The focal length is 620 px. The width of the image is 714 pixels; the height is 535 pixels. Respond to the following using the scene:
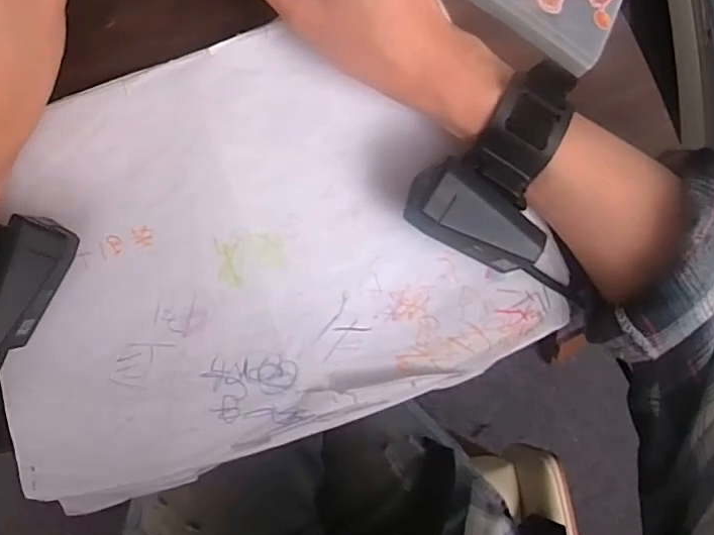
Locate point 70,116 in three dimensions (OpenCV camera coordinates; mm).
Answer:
(-148, -77, 291)

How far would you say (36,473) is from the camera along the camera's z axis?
0.893 feet

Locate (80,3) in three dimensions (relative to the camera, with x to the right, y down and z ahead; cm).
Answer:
(-15.0, -14.6, 29.6)

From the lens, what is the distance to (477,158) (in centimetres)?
28.7

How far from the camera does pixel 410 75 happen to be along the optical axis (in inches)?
10.51

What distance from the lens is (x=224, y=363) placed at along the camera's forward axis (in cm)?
29.4

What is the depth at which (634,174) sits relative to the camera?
283 millimetres

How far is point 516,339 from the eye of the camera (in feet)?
1.030

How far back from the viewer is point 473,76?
0.892ft

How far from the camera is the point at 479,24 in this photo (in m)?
0.340

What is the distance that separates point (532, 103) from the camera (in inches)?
10.60

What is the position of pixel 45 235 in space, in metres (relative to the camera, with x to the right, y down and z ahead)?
(-0.141, -0.011, 0.260)
